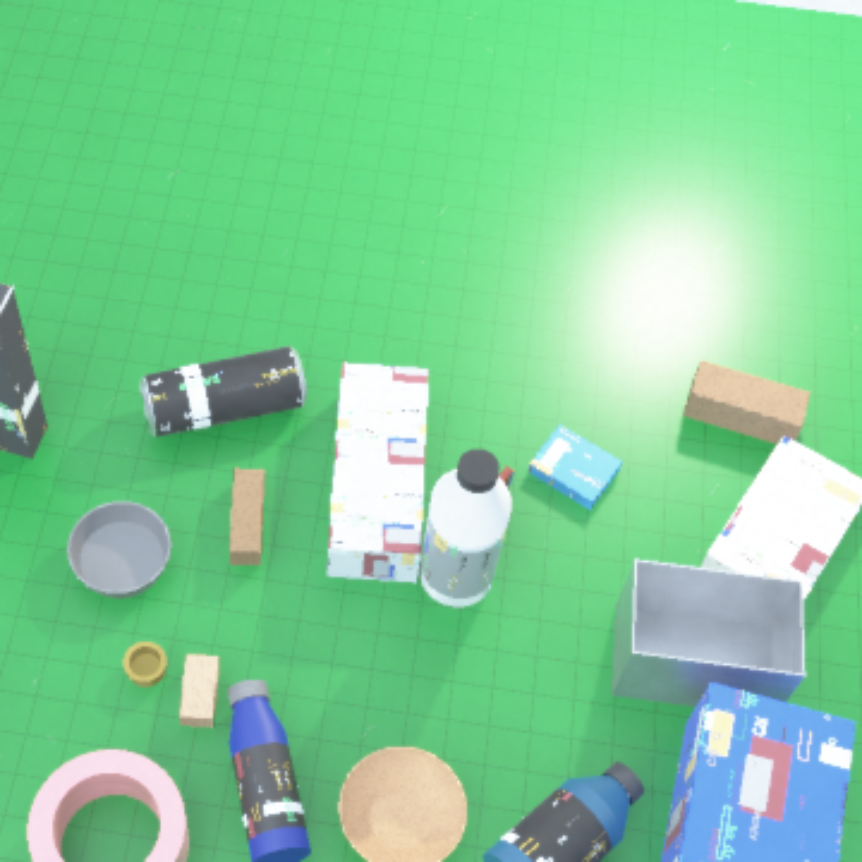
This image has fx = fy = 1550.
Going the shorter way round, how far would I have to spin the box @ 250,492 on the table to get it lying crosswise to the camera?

~89 degrees

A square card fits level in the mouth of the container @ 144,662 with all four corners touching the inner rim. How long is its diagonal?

~1.0 inches

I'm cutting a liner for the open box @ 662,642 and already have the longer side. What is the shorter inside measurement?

~2.9 inches

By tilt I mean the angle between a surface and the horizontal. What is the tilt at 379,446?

~0 degrees

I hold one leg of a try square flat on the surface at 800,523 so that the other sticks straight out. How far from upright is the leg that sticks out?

~0 degrees

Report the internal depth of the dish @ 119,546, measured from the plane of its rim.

~0.8 inches

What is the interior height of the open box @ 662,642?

~3.2 inches

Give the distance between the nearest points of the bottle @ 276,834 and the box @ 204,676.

~0.4 inches

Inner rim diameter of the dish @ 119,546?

~3.1 inches

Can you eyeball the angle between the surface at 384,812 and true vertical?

~88 degrees

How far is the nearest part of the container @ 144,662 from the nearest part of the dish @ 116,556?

~1.6 inches

